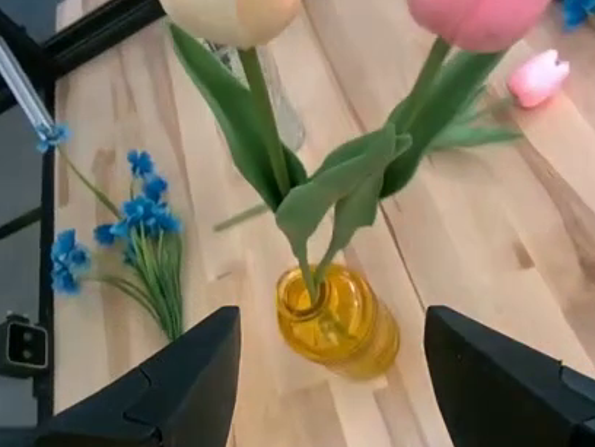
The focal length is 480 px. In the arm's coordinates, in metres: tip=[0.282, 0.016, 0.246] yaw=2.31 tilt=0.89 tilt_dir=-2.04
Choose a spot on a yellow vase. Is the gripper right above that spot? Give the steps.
Yellow vase: at (339, 326)
Going straight down, the gripper lands at: (466, 430)
Error right in the picture ≈ -0.055 m
Error up in the picture ≈ 0.051 m
Picture right, in the arm's axes = (cos(yaw), sin(yaw)) = (cos(2.31), sin(2.31)) = (-0.674, 0.739)
Picture up, in the arm's axes = (-sin(yaw), cos(yaw)) = (-0.739, -0.674)
Move = error right · picture right + error up · picture up = -0.055 · (-0.674, 0.739) + 0.051 · (-0.739, -0.674) = (-0.001, -0.075) m
Goal = tip + move = (0.282, 0.016) + (-0.001, -0.075) = (0.281, -0.059) m
Length of the move = √((-0.001)² + (-0.075)²) = 0.075 m
Lined up (within 0.02 m)? 0.075 ≥ 0.02, so no
